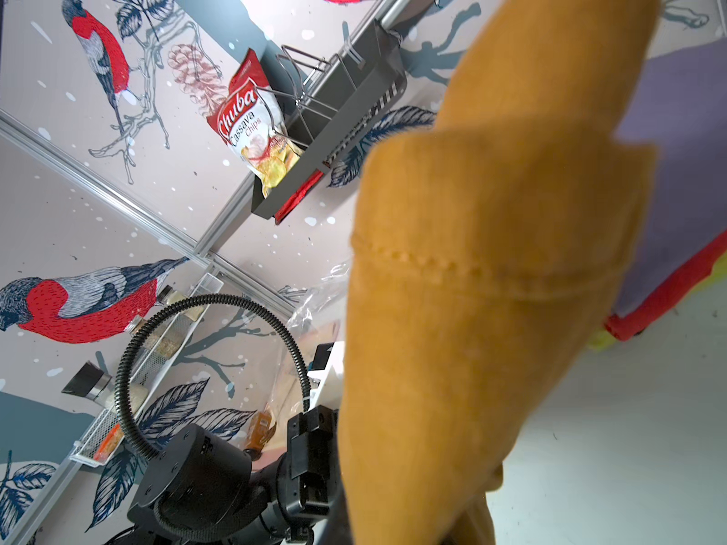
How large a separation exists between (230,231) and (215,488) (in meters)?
0.803

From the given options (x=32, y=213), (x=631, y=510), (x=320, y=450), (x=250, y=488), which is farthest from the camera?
(x=32, y=213)

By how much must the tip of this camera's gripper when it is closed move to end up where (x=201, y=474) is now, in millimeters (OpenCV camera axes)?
(-127, 92, 144)

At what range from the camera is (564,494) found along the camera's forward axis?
12.52 inches

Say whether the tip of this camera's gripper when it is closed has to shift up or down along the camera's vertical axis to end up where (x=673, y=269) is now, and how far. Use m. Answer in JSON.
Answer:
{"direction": "up", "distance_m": 0.052}

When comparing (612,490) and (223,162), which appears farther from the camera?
(223,162)

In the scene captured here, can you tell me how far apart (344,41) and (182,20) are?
0.316m

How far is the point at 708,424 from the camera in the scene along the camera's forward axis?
26.5 cm

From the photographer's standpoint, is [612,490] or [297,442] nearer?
[297,442]

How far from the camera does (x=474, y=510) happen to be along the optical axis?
69mm

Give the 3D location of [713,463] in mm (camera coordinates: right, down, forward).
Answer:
(306, 156, 251)

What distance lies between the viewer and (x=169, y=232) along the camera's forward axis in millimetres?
951

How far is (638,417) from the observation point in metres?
0.304

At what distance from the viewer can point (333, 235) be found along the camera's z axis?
2.953ft

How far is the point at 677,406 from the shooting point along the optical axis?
0.287 metres

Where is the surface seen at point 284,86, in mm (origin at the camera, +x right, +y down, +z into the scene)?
(-166, -367, 654)

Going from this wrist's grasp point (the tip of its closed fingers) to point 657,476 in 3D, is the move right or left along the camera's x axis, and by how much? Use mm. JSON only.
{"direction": "right", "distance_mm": 270}

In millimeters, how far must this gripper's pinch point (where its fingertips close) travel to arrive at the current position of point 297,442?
179

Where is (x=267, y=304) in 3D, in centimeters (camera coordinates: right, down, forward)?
(-32.6, 10.2, 107.5)

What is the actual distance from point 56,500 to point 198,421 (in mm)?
266

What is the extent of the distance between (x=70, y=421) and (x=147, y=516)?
0.639 metres

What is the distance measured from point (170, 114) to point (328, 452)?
2.630 ft

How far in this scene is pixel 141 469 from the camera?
2.380 ft

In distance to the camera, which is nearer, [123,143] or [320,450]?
[320,450]

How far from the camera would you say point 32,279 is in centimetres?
73.4

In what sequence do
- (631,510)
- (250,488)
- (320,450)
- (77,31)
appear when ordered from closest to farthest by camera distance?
(250,488), (320,450), (631,510), (77,31)

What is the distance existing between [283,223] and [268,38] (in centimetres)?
42.2
